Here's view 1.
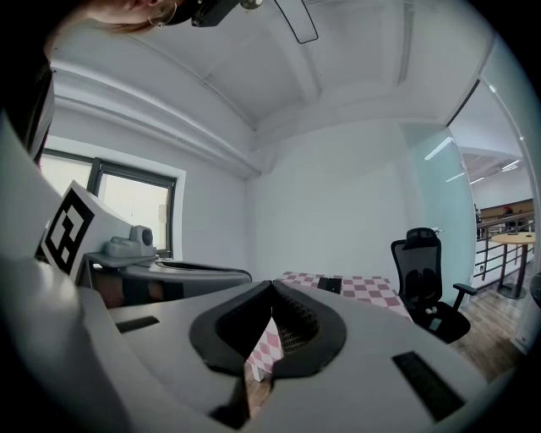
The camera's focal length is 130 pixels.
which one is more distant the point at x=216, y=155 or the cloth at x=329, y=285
the point at x=216, y=155
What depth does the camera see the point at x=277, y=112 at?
2.08 metres
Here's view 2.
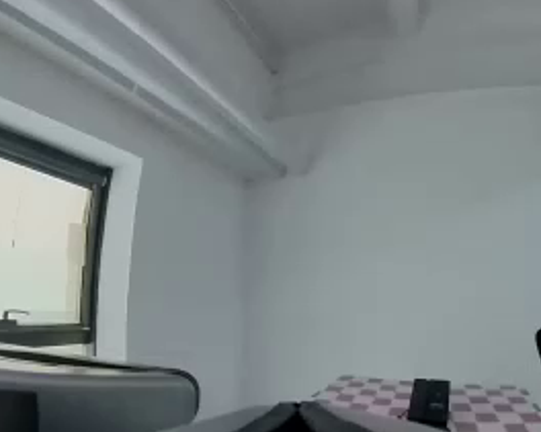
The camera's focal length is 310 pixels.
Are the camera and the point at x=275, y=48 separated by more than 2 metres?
yep
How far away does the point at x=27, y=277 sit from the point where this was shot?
1.30 metres
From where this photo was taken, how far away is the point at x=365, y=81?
2.32 metres
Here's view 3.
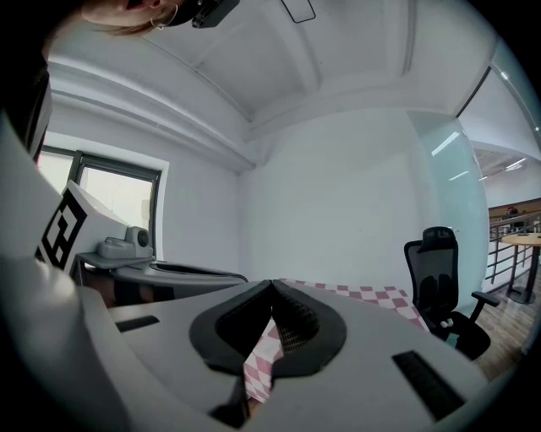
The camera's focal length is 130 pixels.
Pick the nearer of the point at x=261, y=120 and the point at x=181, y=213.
the point at x=181, y=213
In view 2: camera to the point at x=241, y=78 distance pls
2.41 metres
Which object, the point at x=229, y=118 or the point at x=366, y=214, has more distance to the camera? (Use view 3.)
the point at x=229, y=118
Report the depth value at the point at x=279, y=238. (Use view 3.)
1.53 metres
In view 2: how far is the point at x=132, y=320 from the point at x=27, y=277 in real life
0.56 metres
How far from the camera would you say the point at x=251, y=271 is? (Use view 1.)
1.94 metres
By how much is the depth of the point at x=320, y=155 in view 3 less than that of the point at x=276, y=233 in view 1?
0.43 metres
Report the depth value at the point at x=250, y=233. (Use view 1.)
2.00 metres
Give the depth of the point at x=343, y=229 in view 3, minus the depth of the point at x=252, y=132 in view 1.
-1.09 metres
